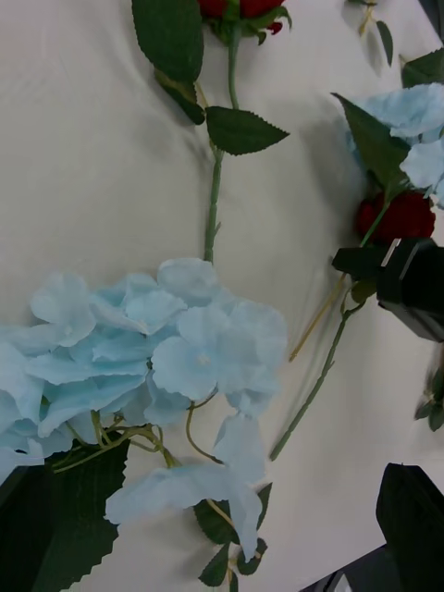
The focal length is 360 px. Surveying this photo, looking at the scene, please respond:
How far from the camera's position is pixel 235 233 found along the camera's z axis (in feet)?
0.963

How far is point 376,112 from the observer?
1.075 ft

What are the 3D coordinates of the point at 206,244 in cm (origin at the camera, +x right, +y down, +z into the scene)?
(-1.0, -3.9, 27.4)

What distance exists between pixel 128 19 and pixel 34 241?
151 mm

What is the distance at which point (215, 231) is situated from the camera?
27.6 cm

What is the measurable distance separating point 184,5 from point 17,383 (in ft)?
0.703

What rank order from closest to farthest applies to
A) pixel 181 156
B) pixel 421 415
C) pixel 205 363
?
pixel 205 363, pixel 181 156, pixel 421 415

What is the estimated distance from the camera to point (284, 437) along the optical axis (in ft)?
1.160

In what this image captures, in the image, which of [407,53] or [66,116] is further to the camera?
[407,53]

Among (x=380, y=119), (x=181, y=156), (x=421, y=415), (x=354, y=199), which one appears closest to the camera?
(x=181, y=156)

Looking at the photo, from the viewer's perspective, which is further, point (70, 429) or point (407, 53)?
point (407, 53)

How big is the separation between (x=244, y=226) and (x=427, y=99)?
191 millimetres

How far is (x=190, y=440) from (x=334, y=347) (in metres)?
0.187

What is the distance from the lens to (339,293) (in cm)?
39.6

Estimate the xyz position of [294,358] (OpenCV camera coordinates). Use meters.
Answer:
(0.073, 0.061, 0.356)

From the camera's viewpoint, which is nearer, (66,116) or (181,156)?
(66,116)

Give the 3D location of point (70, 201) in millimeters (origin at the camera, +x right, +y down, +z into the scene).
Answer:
(-87, -56, 211)

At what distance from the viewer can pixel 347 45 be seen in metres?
0.368

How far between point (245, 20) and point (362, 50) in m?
0.224

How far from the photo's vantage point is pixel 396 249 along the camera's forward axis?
298mm

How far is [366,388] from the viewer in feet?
1.486

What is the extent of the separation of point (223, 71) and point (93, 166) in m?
0.133

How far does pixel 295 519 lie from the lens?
38.2 centimetres
